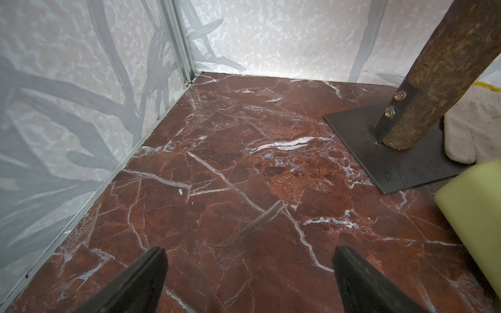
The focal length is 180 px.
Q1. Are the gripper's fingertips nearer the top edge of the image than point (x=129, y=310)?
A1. Yes.

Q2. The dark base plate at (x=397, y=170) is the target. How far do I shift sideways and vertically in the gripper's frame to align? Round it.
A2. Right by 7 inches; down by 1 inch.

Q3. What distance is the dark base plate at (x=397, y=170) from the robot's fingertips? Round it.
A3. 9 inches.

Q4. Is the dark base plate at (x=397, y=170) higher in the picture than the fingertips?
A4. Yes.

